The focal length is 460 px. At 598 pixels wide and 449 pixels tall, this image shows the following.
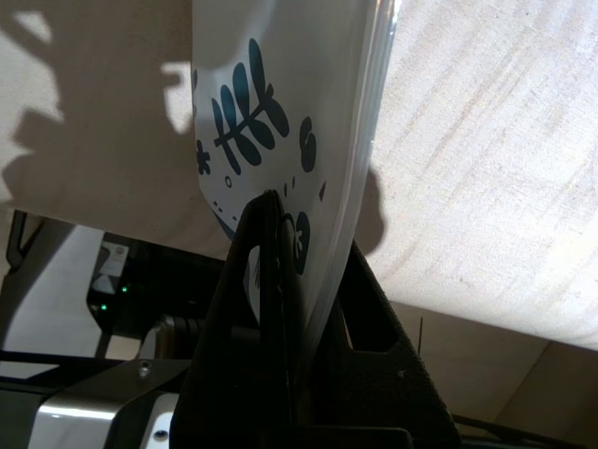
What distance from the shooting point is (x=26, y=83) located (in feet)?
0.427

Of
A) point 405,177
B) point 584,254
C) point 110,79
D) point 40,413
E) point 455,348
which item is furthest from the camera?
point 455,348

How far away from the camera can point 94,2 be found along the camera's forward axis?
4.96 inches

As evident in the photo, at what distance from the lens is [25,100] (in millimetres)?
132

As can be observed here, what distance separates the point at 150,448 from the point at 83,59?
0.310m

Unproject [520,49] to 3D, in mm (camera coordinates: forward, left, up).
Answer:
(172, -79, 63)

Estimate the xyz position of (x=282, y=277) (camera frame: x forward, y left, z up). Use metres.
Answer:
(0.099, 0.004, -0.012)

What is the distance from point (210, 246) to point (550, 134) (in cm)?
14.3

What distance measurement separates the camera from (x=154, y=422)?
333 millimetres

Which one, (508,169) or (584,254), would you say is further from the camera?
(584,254)

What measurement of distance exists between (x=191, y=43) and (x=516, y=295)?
0.619ft

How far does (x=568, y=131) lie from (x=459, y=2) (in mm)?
75

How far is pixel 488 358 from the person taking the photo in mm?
1430

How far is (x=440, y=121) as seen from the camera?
6.92 inches

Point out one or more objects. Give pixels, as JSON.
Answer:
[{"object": "bag", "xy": [285, 91]}]

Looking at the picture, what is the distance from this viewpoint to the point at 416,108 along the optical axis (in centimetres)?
17.1

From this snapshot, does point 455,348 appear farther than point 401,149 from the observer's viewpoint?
Yes

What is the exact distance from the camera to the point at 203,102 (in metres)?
0.142
